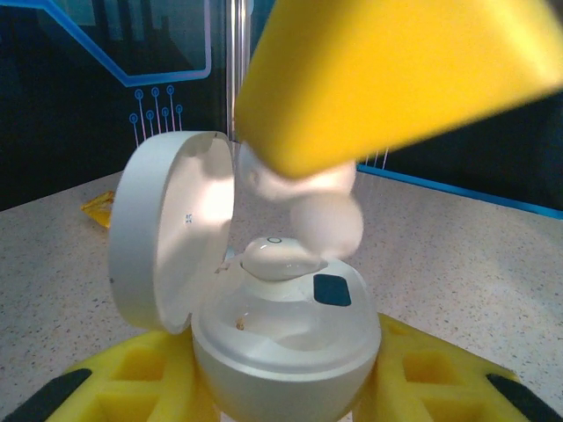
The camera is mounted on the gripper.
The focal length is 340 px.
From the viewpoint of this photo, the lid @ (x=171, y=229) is 3 inches away.
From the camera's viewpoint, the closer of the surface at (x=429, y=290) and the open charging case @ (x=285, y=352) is the open charging case @ (x=285, y=352).
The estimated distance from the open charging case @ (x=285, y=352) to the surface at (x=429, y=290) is 14 inches.
